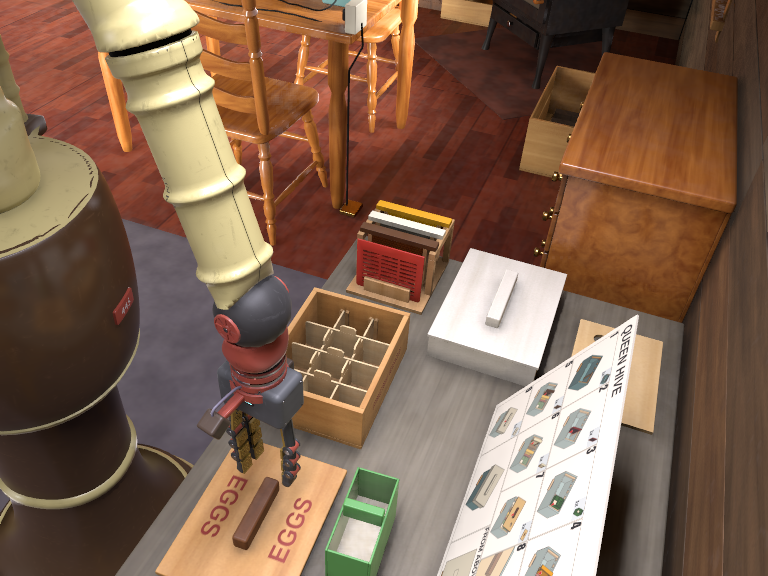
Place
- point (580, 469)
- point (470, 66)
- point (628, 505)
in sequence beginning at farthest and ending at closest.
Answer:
point (470, 66), point (628, 505), point (580, 469)

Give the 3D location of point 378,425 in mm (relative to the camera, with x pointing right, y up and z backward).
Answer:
(-9, -215, -1089)

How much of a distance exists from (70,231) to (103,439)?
484 mm

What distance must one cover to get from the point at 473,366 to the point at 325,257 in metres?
1.529

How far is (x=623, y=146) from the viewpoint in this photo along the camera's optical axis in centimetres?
129.5

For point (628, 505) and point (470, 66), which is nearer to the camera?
point (628, 505)

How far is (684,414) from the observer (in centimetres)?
111.8

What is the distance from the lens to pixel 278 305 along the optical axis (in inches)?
28.13

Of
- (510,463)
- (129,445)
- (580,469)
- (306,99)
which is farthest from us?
(306,99)

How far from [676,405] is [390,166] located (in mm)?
2192

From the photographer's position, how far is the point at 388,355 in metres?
1.085

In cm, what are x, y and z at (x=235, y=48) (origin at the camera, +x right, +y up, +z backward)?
(-86.6, 139.7, -406.9)

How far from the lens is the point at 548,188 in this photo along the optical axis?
308.7 centimetres

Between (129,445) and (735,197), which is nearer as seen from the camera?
(735,197)

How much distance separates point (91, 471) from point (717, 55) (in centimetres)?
205.0

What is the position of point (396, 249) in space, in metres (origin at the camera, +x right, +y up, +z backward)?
(0.022, 0.068, -1.240)

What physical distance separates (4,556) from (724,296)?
4.840ft

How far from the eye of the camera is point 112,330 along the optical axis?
3.471 ft

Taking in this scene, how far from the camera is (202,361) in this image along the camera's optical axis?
7.252 ft

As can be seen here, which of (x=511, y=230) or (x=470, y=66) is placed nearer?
(x=511, y=230)

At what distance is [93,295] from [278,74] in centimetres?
308.3

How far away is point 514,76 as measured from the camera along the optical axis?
395.3cm

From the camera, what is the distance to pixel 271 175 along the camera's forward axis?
253.7 cm
